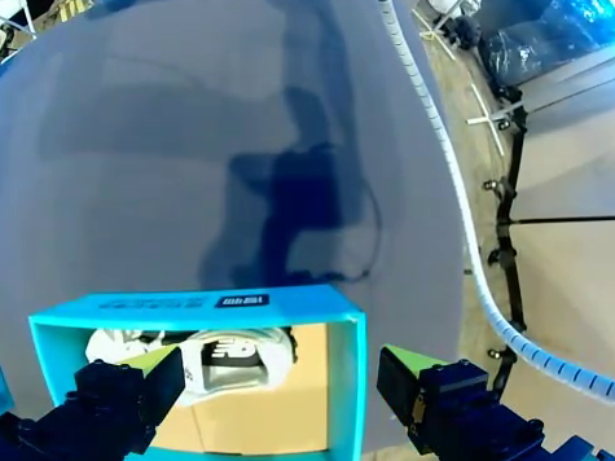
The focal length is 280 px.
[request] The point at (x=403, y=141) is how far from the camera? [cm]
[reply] 38.9 cm.
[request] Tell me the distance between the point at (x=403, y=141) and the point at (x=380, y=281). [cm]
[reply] 21.3 cm.
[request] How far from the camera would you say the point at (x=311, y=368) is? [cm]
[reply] 35.6 cm.
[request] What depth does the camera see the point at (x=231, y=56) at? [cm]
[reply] 35.6 cm.
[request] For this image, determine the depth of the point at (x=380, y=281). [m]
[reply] 0.377 m.
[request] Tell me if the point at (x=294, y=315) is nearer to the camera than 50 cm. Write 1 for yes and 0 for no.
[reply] 1
